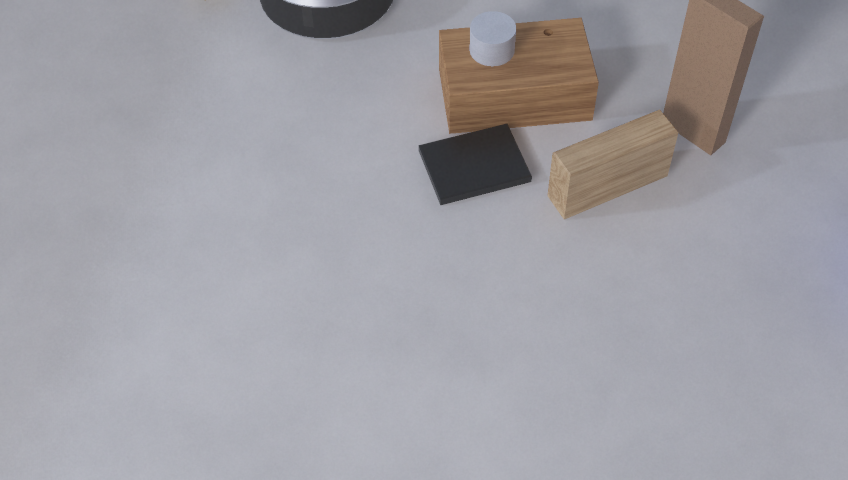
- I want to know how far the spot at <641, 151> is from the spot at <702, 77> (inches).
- 2.1 inches
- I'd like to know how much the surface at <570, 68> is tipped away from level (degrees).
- 0°
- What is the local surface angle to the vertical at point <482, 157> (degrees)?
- 90°
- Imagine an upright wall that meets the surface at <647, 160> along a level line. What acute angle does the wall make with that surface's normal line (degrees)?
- 90°
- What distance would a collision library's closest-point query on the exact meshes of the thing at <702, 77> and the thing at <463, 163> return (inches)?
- 3.4 inches
